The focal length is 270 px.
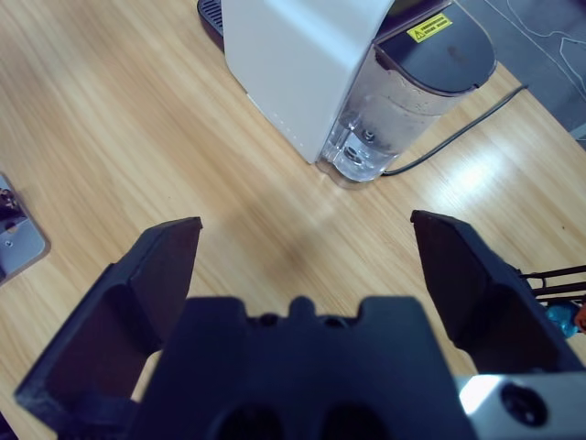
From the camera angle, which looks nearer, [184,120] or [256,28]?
[256,28]

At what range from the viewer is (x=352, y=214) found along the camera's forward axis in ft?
1.09

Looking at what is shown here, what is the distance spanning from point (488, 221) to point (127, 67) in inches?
19.88

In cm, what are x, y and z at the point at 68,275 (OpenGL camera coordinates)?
(-22.1, -4.0, -25.5)

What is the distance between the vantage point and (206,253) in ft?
0.94

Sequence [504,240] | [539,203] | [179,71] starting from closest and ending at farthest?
[179,71]
[504,240]
[539,203]

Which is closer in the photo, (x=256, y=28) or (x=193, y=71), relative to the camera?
(x=256, y=28)

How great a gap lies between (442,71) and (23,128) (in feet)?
1.35

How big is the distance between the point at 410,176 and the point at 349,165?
111 mm

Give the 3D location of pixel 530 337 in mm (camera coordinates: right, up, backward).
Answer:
(54, -25, -63)

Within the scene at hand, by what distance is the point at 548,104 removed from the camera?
65.04 inches

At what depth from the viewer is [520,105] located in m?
0.45

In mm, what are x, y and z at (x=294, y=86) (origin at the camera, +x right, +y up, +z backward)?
(-6, 144, -266)

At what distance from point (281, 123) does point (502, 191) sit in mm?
327

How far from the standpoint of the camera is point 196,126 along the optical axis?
0.33 meters

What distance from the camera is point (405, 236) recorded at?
33.9 cm

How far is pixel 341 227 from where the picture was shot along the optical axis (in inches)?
12.78

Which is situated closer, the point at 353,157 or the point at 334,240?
the point at 353,157

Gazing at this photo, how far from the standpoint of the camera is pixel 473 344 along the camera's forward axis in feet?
0.27

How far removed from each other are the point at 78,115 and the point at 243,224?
222 mm

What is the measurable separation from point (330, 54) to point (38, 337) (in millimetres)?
348

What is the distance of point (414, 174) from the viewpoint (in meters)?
0.37

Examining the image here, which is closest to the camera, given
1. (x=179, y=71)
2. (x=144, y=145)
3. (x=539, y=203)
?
(x=144, y=145)
